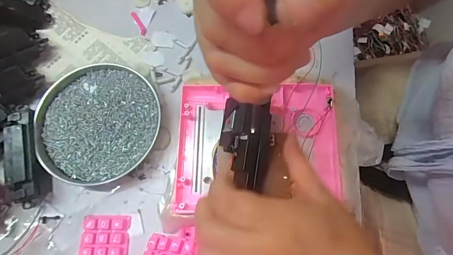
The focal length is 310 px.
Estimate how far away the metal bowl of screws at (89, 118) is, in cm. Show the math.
Endpoints: (33, 124), (160, 124)
Real size ~ 14.4 cm
Size in the image = 160 - 33 = 127 px
Distance from the camera = focal length * real size / size in the image = 310 * 14.4 / 127 = 35.1 cm
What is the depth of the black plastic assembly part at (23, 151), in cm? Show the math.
Endpoints: (19, 109), (25, 208)
Real size ~ 10.5 cm
Size in the image = sqrt((25 - 19)**2 + (208 - 109)**2) = 99 px
Distance from the camera = focal length * real size / size in the image = 310 * 10.5 / 99 = 32.9 cm
